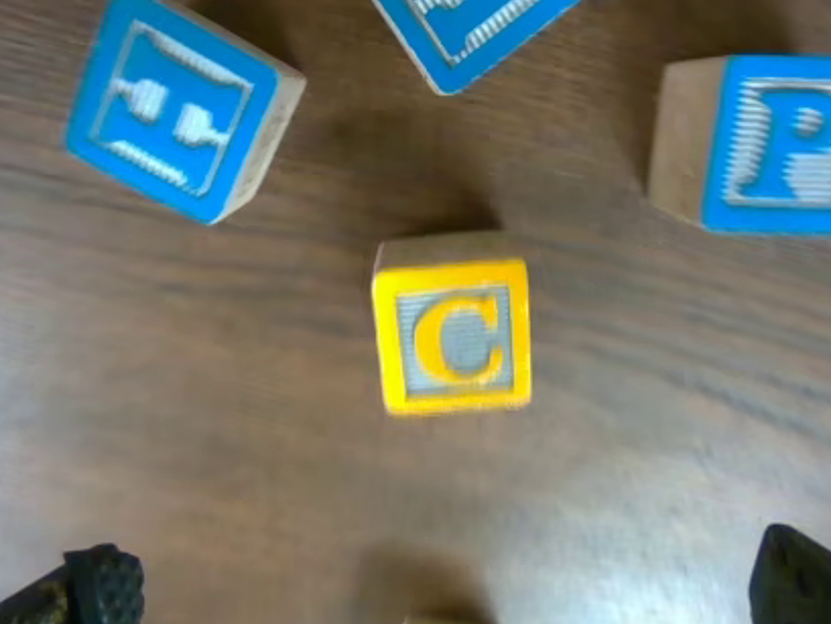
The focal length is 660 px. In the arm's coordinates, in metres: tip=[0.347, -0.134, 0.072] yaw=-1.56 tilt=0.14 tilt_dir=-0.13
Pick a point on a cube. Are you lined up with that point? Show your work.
Cube: pixel (187, 98)
Where the gripper would land: (416, 387)
Gap right in the picture: about -0.040 m
Gap up in the picture: about 0.066 m
Picture right, in the arm's axes = (cos(yaw), sin(yaw)) = (cos(-1.56), sin(-1.56)) = (0.011, -1.000)
Picture up, in the arm's axes = (-sin(yaw), cos(yaw)) = (1.000, 0.011)
Move = gap right * picture right + gap up * picture up = -0.040 * (0.011, -1.000) + 0.066 * (1.000, 0.011) = (0.066, 0.041) m
Target = tip + move = (0.347, -0.134) + (0.066, 0.041) = (0.413, -0.093) m
Length of the move = sqrt(0.066^2 + 0.041^2) = 0.078 m
Lined up (within 0.02 m)? 0.078 >= 0.02, so no
